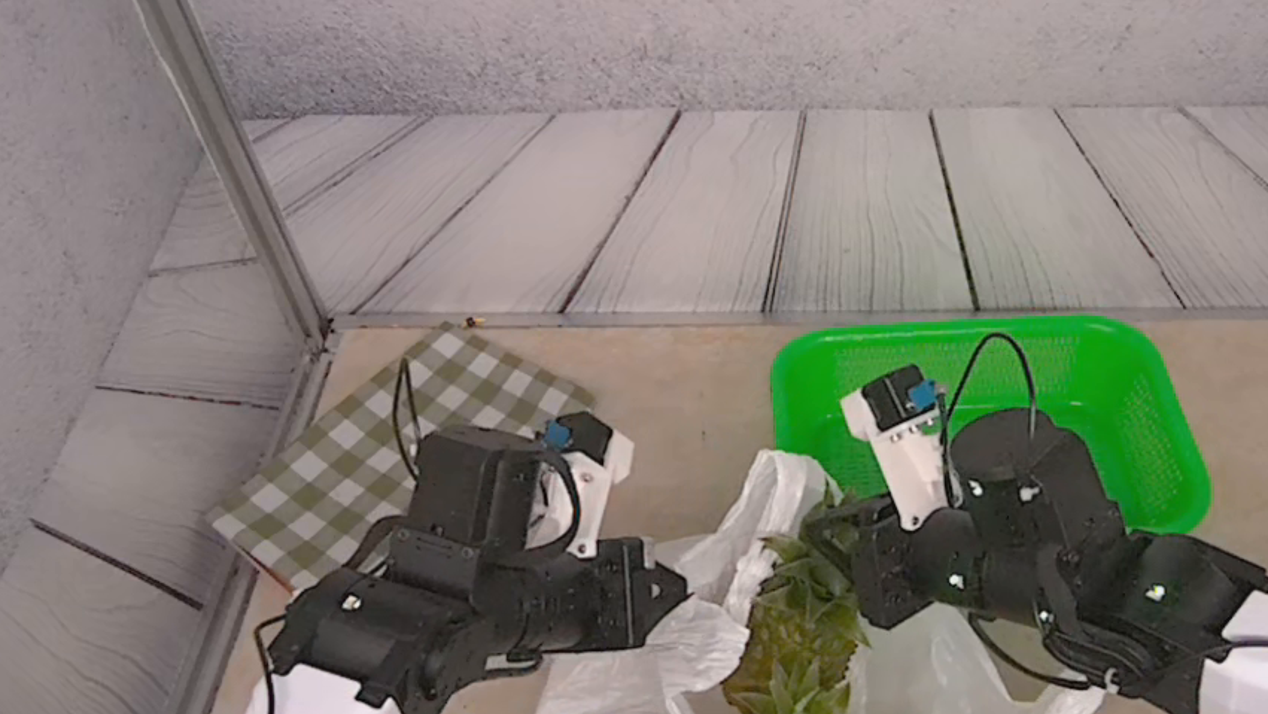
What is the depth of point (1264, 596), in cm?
54.1
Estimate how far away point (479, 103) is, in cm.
107.6
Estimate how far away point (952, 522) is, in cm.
65.7
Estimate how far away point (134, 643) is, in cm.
93.6
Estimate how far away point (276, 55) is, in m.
1.03
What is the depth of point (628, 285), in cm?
124.3
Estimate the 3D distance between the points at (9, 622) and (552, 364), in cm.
55.1
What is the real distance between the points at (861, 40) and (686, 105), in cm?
17.8
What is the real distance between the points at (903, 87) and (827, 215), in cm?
16.3
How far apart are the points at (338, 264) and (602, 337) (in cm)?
29.4
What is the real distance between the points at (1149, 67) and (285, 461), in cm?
90.9
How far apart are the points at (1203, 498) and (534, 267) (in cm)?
72.1
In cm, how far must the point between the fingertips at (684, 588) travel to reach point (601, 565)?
10.3
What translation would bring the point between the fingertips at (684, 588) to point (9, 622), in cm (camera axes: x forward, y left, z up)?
2.4, 47.4, -2.8
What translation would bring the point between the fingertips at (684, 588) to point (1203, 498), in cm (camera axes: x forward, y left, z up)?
21.1, -43.0, 4.2
